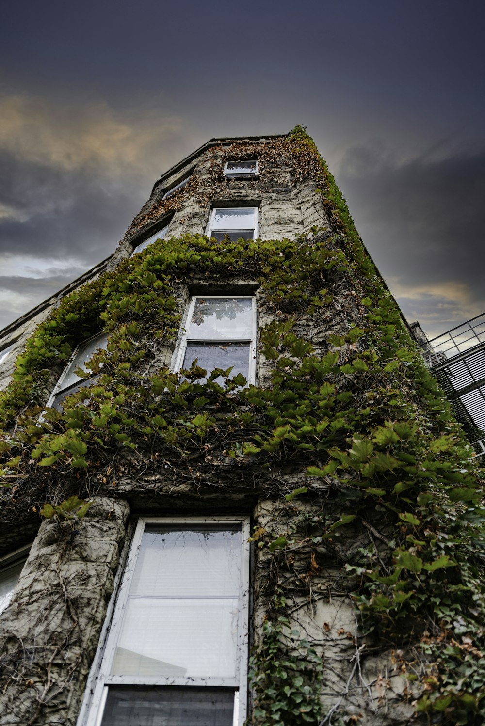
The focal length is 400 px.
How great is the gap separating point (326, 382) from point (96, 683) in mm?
2886

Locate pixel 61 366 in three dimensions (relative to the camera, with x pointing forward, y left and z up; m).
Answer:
(5.93, 2.66, -0.05)

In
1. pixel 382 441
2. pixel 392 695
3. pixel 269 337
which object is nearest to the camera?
pixel 392 695

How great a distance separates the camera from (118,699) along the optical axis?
2689mm

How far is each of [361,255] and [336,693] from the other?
5.10m

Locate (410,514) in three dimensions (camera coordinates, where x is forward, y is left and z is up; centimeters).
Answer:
(258, -107, -97)

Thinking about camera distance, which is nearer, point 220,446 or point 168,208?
point 220,446

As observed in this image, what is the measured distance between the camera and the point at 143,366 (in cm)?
460

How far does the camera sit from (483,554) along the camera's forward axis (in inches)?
105

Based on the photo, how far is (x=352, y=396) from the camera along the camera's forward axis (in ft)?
11.8

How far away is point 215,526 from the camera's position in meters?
3.47

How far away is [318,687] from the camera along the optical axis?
2381 millimetres

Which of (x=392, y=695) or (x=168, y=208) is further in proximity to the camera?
(x=168, y=208)

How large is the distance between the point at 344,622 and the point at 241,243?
4928mm

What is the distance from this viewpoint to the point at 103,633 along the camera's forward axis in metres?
2.93

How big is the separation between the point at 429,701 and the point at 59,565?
2603 millimetres

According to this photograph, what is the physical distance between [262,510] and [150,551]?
1.02 meters

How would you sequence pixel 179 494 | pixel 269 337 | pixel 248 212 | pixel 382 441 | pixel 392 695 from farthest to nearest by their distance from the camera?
pixel 248 212 > pixel 269 337 > pixel 179 494 > pixel 382 441 > pixel 392 695

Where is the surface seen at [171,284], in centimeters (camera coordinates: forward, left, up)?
(564, 99, 110)

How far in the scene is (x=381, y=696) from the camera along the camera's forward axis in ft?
7.49

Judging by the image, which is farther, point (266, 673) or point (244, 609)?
point (244, 609)

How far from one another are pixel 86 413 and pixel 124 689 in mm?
2189

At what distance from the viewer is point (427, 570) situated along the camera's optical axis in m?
2.50
